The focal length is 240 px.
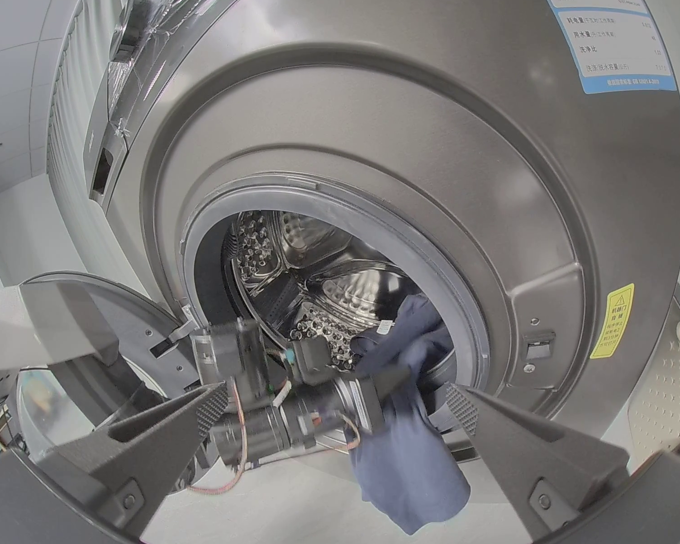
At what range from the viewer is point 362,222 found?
0.411 feet

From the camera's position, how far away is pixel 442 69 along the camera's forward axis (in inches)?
2.84

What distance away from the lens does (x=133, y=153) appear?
16.2 cm

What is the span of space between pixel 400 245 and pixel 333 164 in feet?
0.187

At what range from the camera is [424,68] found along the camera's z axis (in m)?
0.075

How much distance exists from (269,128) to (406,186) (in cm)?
8.5

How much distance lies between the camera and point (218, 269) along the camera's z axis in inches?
10.79

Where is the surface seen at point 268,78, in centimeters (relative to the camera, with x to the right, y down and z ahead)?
(-3.8, -10.4, 10.0)

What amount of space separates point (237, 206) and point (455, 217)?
0.457 ft

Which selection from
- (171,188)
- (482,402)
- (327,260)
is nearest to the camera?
(482,402)

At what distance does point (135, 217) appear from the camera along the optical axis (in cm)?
22.1

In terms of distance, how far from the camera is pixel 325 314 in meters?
0.563

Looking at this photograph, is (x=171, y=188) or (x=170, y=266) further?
(x=170, y=266)

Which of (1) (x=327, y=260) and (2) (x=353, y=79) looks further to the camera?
(1) (x=327, y=260)

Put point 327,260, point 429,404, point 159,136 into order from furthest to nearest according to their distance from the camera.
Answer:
point 327,260, point 429,404, point 159,136

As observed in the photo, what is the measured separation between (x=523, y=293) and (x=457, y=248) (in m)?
0.047

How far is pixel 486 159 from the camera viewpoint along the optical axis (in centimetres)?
8.7

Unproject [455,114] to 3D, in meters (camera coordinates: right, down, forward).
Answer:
(0.049, -0.066, 0.081)

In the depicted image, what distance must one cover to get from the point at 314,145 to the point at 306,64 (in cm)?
4.3

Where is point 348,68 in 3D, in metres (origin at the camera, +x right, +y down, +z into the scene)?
(0.005, -0.092, 0.086)

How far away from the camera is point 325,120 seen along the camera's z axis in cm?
10.6

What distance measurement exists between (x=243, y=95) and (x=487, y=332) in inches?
8.06

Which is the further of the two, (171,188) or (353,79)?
(171,188)
